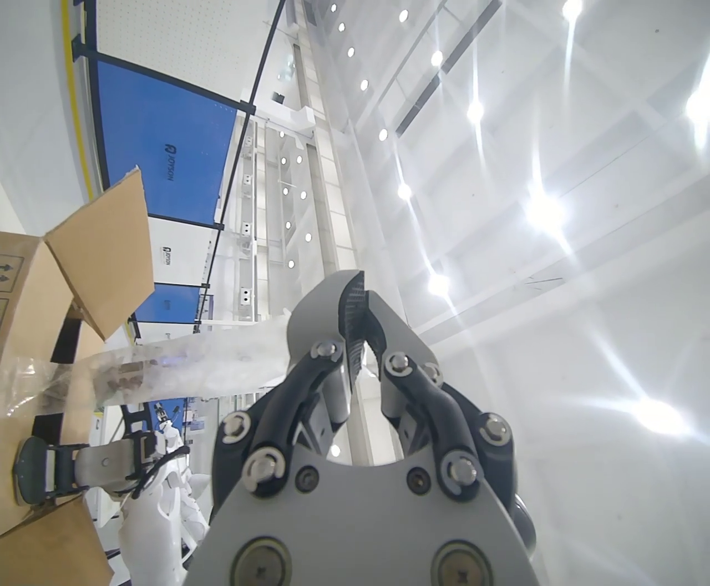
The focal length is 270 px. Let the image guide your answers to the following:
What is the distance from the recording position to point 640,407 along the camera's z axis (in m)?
2.664

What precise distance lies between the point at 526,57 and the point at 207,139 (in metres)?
4.486

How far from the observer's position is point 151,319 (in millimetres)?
4149

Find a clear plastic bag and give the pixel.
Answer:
(183, 360)

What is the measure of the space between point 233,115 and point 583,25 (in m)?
4.595

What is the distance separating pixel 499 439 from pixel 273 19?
2407mm

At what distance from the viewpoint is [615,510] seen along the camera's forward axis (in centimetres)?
272.0

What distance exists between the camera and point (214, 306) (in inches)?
225.69

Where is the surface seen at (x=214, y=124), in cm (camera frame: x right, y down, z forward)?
(-117.3, -133.3, 203.0)

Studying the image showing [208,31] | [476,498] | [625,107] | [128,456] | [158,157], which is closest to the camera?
[476,498]

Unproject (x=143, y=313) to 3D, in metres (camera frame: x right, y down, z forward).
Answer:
(-3.389, 0.324, 3.970)

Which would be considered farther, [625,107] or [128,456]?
[625,107]

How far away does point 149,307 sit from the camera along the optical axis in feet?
12.701

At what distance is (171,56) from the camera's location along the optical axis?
5.242 feet

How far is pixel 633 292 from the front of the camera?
9.169ft

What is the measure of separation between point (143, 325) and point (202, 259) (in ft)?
6.988

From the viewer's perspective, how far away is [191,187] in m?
2.438

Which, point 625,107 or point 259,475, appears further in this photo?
point 625,107
